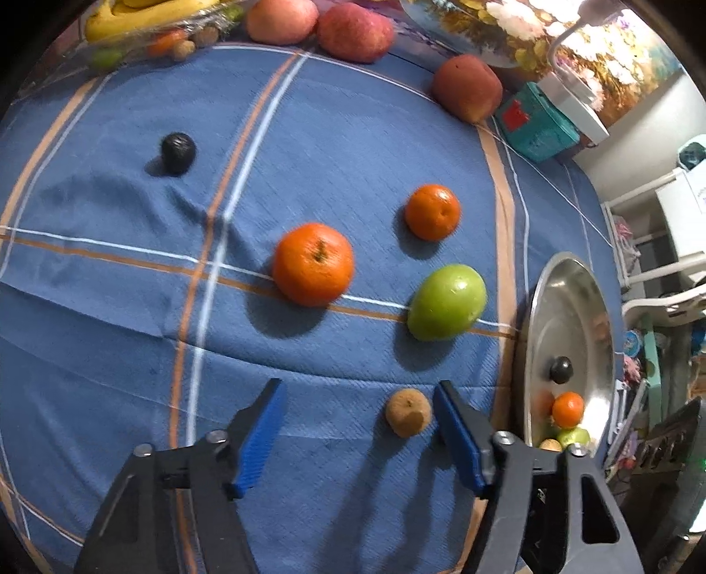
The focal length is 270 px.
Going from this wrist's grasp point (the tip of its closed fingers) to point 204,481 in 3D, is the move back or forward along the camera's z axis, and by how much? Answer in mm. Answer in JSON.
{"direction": "back", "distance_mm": 77}

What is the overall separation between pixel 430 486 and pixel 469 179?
0.237m

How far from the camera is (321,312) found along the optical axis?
14.1cm

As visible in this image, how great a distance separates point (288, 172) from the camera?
0.478 ft

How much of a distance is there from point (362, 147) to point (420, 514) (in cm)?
25.6

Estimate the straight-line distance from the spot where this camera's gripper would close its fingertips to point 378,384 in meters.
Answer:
0.021

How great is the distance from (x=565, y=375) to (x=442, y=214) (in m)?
0.192

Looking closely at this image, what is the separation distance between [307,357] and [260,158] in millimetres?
123

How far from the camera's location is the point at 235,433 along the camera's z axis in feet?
0.252

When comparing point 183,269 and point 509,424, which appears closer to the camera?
point 183,269

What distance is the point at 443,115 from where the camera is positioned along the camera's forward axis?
208mm

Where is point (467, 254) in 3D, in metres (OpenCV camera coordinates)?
(0.080, -0.041, 0.183)

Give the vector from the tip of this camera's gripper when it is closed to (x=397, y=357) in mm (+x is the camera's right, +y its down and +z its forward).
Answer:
(23, -8, 22)

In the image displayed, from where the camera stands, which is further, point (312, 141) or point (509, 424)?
point (509, 424)

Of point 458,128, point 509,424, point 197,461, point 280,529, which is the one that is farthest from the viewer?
point 458,128

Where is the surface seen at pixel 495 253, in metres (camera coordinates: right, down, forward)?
(0.110, -0.046, 0.193)

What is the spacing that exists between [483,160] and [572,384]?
258 millimetres

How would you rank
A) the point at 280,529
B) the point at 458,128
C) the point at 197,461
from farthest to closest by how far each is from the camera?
the point at 458,128, the point at 280,529, the point at 197,461

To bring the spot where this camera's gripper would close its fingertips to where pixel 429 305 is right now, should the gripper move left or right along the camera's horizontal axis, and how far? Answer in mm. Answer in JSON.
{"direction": "right", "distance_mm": 38}

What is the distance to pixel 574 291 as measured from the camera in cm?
22.9

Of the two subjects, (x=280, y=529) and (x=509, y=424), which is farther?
(x=509, y=424)

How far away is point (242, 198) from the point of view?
0.439 feet

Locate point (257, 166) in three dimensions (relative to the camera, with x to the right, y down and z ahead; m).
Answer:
(-0.060, -0.087, 0.140)

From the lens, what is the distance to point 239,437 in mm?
75

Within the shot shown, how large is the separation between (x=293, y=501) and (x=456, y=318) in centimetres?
13.4

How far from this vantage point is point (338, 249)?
0.391 feet

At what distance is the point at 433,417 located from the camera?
155 millimetres
